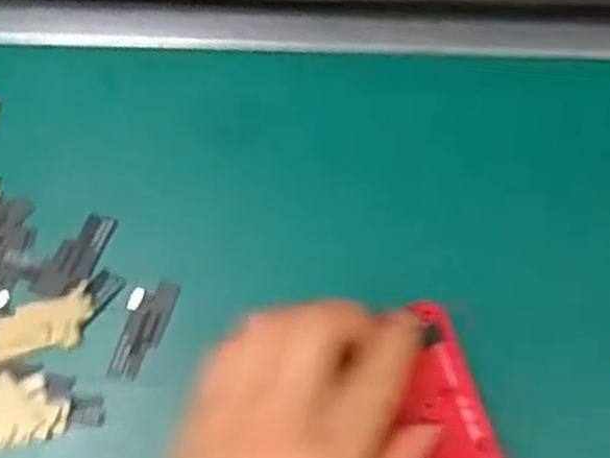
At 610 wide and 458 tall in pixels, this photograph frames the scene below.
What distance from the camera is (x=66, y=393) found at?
13.25 inches

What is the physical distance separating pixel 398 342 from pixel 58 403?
5.37 inches

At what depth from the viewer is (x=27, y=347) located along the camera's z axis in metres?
0.341

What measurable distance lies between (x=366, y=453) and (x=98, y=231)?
0.150 meters

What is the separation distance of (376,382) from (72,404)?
0.125 m

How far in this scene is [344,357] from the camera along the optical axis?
11.35 inches

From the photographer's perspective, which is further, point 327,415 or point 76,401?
point 76,401

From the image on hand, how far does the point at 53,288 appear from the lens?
347 millimetres

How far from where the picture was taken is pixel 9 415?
33.3cm

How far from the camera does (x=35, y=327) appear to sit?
34.3 centimetres

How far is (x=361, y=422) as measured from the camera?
0.279m

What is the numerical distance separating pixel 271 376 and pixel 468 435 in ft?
0.264

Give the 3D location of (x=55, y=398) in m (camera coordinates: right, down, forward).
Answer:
(-0.097, 0.066, 0.335)

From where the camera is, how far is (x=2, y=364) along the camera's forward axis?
1.113 ft

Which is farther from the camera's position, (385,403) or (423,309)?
(423,309)

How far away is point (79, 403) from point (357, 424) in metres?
0.120

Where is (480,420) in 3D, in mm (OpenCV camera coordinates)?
(65, 72, 307)

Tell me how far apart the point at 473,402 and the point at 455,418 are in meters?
0.010

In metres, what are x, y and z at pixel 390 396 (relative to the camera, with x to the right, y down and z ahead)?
(0.030, 0.058, 0.288)

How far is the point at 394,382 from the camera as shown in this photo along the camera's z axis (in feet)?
0.959

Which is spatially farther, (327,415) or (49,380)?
(49,380)
